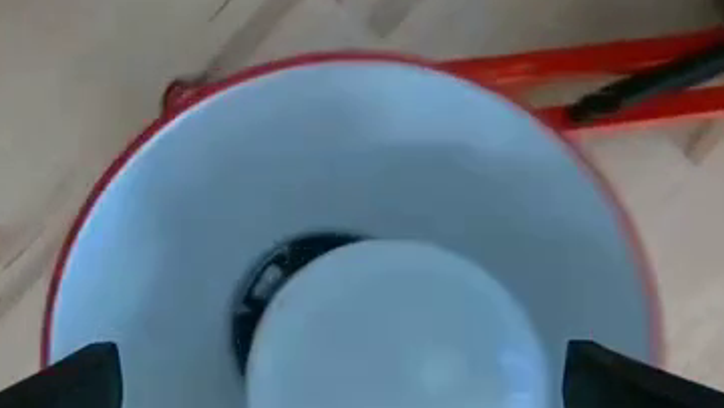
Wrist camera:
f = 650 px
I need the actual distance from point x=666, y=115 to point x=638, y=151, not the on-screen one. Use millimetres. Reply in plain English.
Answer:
About 37 millimetres, straight-line.
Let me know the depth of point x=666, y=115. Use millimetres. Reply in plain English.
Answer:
About 248 millimetres from the camera.
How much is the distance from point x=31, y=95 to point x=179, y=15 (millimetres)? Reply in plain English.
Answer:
The distance is about 62 millimetres.
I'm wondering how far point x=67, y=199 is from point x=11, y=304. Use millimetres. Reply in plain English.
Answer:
The distance is about 46 millimetres.
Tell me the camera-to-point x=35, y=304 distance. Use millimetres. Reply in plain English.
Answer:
I'd estimate 235 millimetres.
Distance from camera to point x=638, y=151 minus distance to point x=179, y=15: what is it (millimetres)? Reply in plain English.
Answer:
43 millimetres more distance.
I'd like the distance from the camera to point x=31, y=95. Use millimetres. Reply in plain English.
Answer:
Somewhere near 231 millimetres.
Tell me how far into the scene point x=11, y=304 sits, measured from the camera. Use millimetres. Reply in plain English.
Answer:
Point x=11, y=304 sits about 233 millimetres away.
